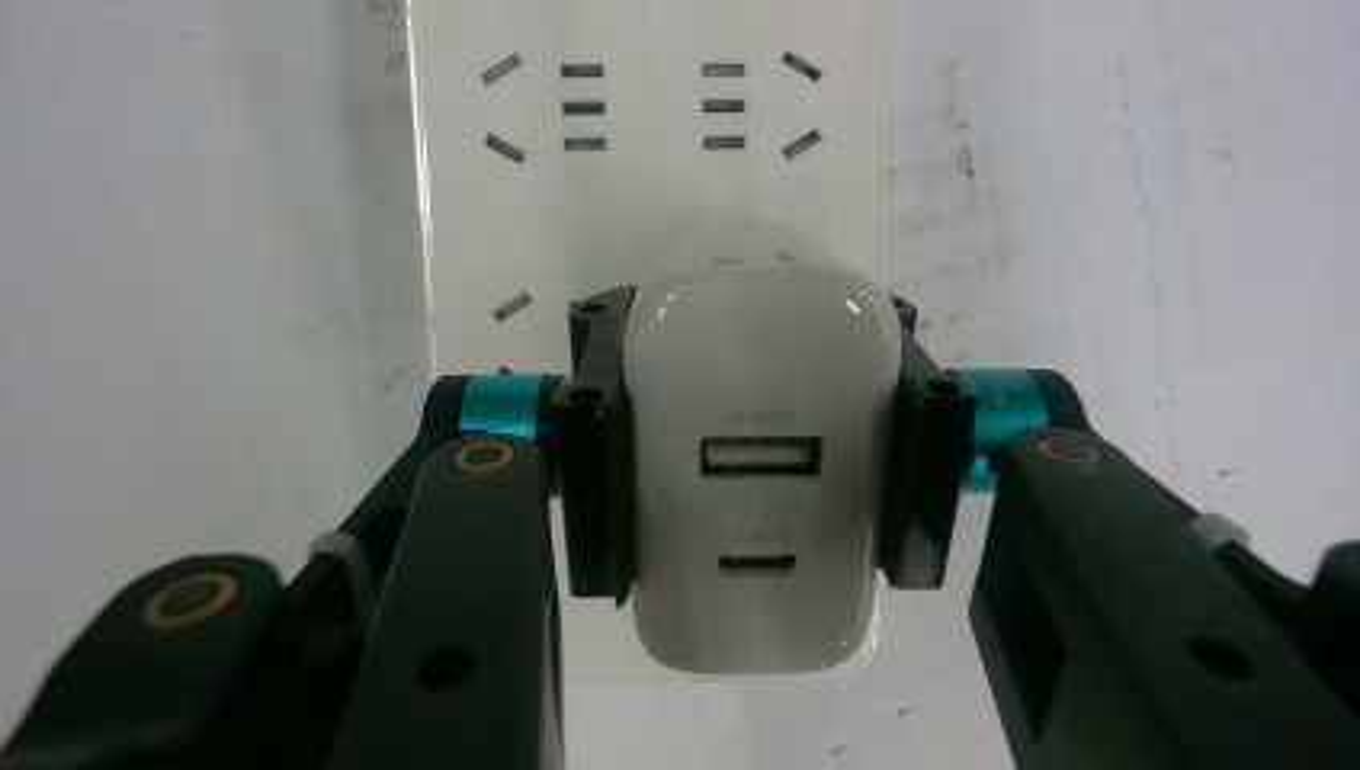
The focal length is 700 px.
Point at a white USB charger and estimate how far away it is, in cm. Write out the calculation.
Position in the image: (758, 482)
Edge pixels: (636, 468), (880, 468)
Size in pixels = 880 - 636 = 244 px
Real size ~ 3.0 cm
Distance from the camera = focal length * real size / size in pixels = 700 * 3.0 / 244 = 8.6 cm
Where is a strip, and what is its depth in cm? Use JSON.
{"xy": [643, 158], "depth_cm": 12.7}
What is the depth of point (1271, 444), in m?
0.171
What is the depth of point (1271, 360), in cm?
16.8
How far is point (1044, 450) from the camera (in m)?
0.073
